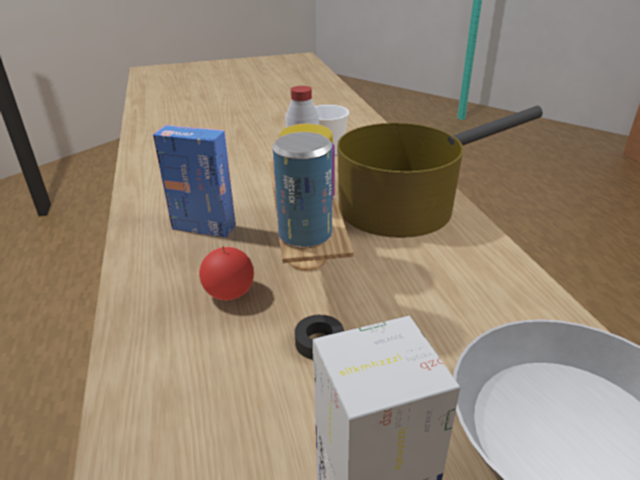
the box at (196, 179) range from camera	77.7cm.
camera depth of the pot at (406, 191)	76.8cm.
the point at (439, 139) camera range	89.0cm.
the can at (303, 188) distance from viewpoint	56.6cm.
